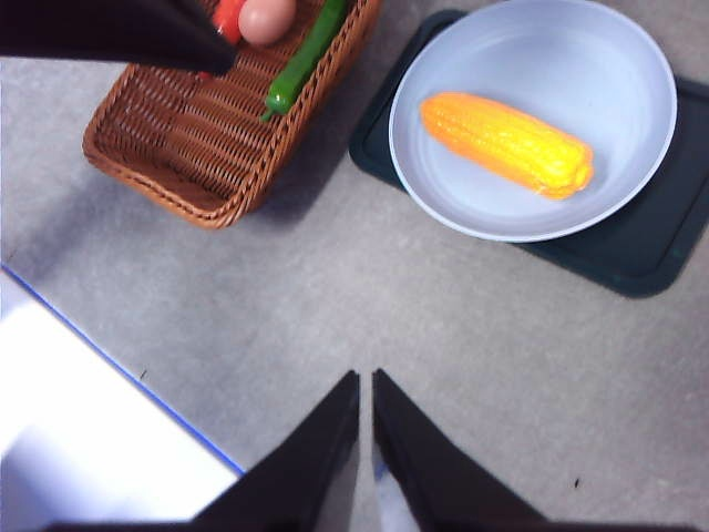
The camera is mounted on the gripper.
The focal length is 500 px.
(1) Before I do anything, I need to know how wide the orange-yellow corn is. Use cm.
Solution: 4.5 cm
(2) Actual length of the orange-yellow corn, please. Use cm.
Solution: 13.7 cm
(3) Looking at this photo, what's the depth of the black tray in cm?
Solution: 34.3 cm
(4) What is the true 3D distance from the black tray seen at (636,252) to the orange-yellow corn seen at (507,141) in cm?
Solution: 11.6 cm
